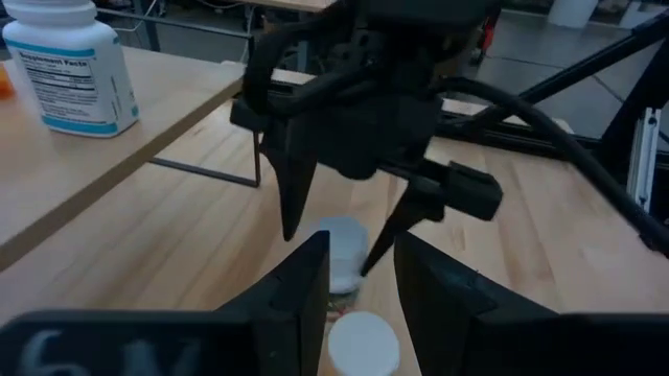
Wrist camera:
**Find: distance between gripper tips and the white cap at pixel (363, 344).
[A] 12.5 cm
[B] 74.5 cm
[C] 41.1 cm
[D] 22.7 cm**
[A] 12.5 cm

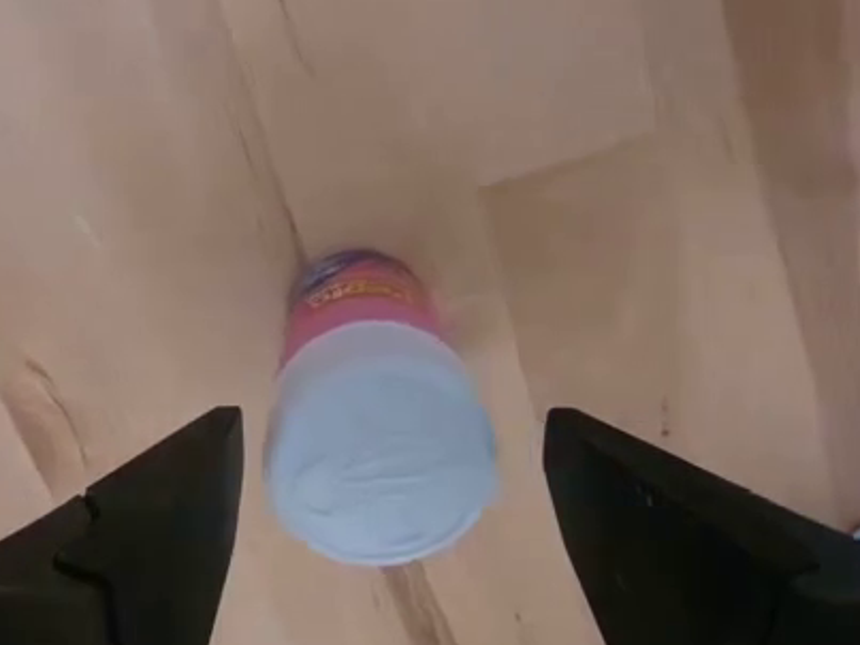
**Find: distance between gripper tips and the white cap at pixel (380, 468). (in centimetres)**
0.7 cm

